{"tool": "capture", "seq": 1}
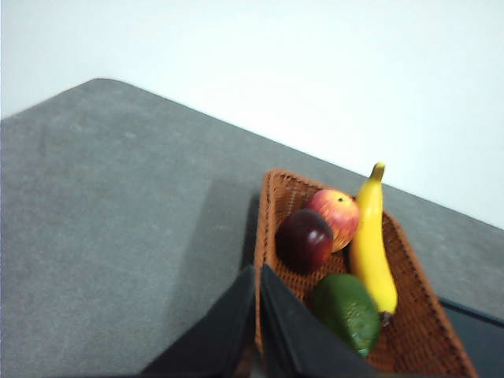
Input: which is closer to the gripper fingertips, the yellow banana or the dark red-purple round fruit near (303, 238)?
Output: The dark red-purple round fruit.
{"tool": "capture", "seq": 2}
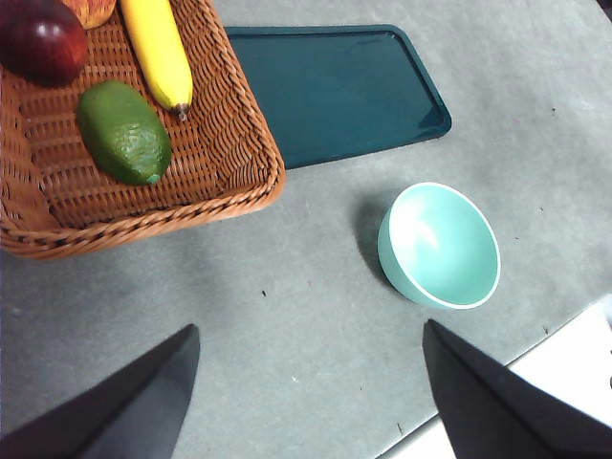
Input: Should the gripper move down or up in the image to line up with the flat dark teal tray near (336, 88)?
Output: Up.
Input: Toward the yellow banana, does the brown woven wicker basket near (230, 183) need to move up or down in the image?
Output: Up.
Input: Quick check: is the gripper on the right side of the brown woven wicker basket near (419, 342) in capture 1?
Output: No.
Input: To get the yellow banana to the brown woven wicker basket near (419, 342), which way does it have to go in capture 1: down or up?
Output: Down.
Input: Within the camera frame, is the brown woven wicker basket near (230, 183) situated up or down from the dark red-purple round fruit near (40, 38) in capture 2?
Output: Down.
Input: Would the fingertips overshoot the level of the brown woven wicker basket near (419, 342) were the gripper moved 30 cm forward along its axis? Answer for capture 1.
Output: Yes.
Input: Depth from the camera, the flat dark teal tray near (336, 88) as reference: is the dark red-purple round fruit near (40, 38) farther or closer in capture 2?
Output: Closer.
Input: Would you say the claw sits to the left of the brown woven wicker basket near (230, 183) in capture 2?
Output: No.
